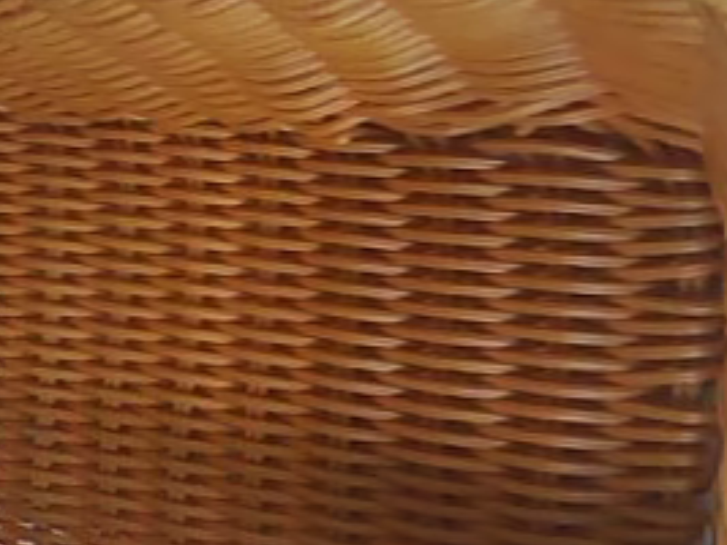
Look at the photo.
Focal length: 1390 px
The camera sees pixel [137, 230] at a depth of 33 cm.
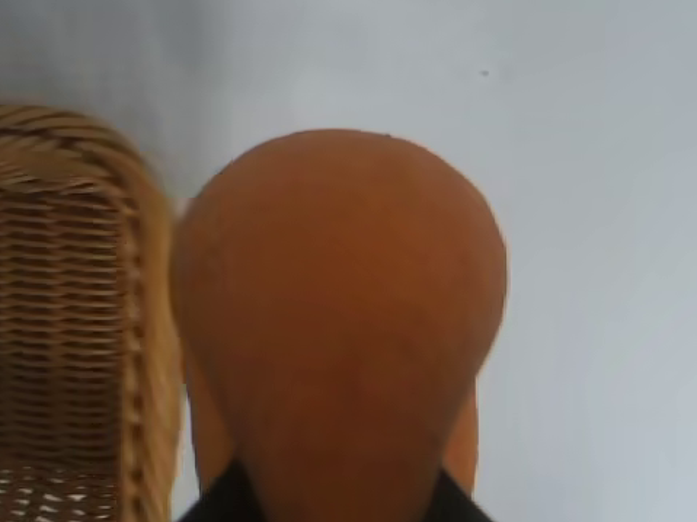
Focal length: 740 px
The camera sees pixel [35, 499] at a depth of 30 cm.
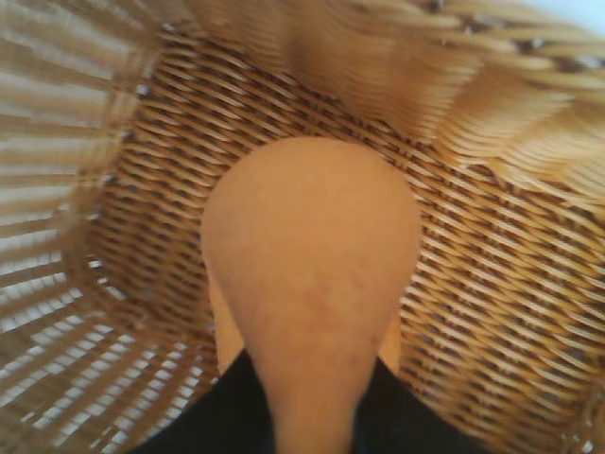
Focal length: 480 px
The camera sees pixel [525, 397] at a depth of 21 cm.
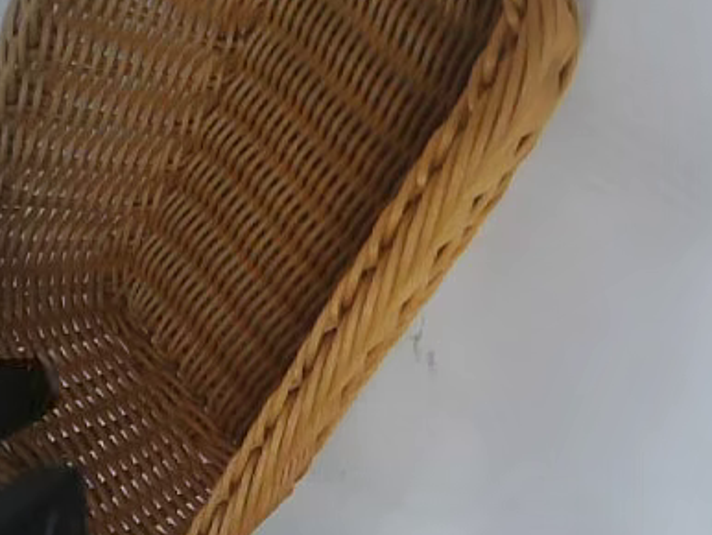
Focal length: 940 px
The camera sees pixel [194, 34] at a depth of 36 cm.
